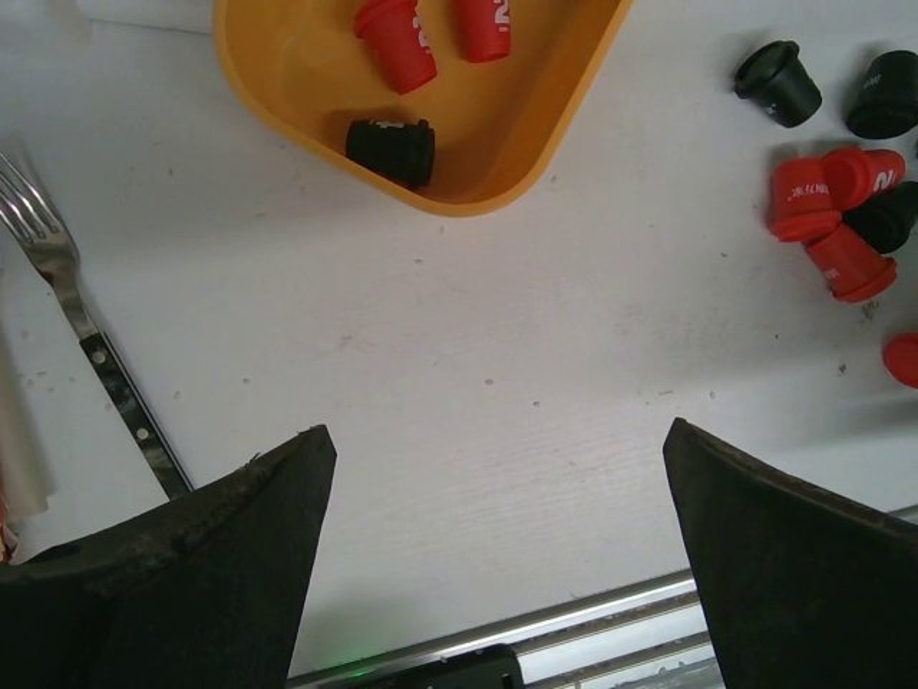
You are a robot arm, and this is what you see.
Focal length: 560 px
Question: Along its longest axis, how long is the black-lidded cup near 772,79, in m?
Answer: 0.048

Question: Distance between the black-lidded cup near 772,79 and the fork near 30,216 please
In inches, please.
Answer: 16.2

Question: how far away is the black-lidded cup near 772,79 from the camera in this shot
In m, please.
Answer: 0.312

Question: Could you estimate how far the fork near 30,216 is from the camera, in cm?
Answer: 29.4

